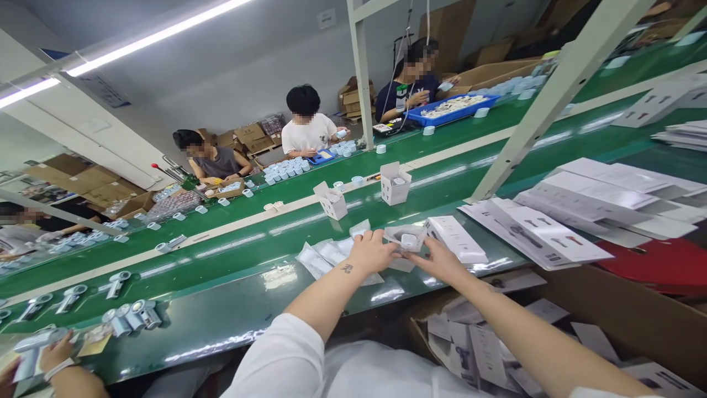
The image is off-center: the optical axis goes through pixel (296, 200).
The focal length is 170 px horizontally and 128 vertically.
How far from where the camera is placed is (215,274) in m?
0.81

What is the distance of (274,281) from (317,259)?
0.20 meters

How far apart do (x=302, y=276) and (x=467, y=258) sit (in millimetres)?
506

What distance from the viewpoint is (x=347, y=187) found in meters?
0.94

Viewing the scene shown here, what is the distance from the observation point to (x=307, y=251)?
67.4 cm

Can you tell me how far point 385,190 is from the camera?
734 millimetres

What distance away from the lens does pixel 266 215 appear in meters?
0.97

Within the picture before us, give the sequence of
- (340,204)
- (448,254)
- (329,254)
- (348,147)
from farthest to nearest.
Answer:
1. (348,147)
2. (340,204)
3. (329,254)
4. (448,254)

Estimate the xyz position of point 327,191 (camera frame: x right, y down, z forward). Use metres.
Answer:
(0.129, -0.050, 0.719)

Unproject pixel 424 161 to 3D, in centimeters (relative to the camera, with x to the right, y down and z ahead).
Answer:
(68.2, -27.4, 92.8)

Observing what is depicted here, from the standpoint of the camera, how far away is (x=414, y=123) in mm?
1195

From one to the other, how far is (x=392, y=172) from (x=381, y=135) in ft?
2.49

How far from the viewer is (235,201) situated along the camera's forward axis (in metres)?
1.25

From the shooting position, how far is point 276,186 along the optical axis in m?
1.21

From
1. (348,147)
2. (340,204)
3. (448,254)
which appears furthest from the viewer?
(348,147)

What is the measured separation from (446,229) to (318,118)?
3.891ft

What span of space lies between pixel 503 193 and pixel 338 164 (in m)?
0.89

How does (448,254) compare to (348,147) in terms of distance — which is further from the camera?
(348,147)

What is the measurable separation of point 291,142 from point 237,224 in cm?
95.8

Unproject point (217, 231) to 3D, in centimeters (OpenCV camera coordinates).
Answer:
(-45.8, 23.8, 101.1)

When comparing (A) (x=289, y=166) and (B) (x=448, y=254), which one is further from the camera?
(A) (x=289, y=166)

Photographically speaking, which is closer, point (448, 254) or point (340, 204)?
point (448, 254)

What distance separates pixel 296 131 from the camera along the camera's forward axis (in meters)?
1.32
